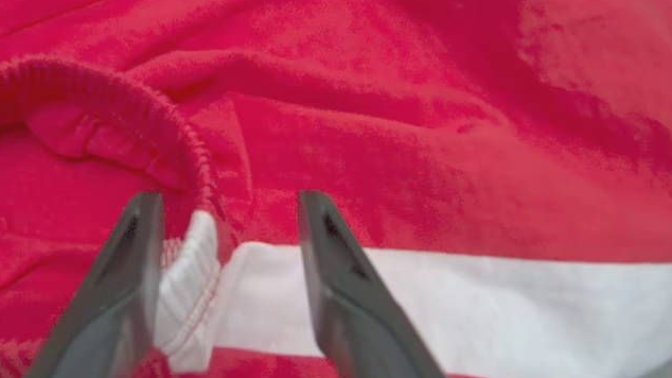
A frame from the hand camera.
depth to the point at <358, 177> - 153 mm
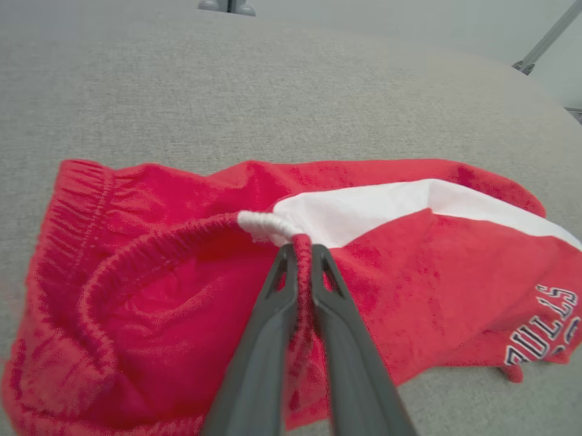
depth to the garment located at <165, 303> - 129 mm
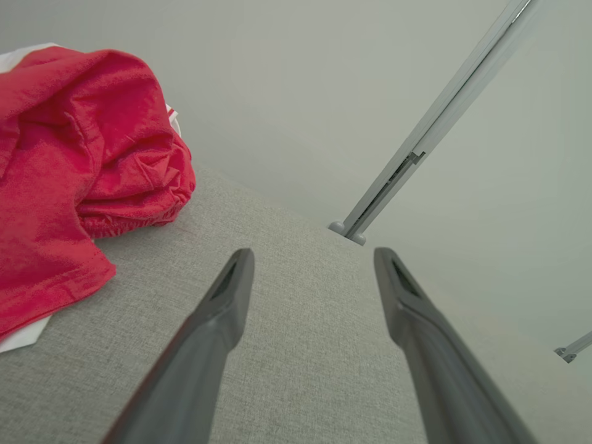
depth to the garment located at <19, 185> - 160 mm
